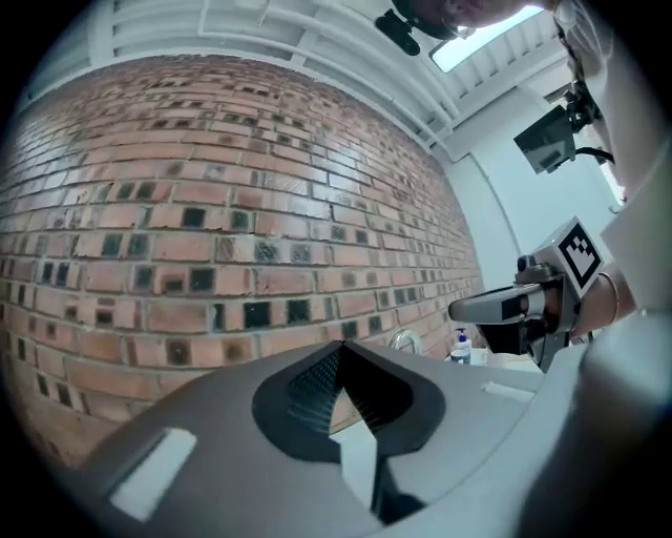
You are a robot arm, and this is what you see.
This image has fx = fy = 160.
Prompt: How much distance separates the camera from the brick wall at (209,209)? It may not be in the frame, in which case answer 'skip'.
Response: 0.255 metres

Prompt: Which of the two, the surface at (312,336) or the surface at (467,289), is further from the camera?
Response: the surface at (467,289)

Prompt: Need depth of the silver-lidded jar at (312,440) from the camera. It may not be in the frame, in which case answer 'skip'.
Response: skip

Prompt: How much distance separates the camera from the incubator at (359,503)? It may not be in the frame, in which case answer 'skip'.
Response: skip

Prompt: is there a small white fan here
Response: nope

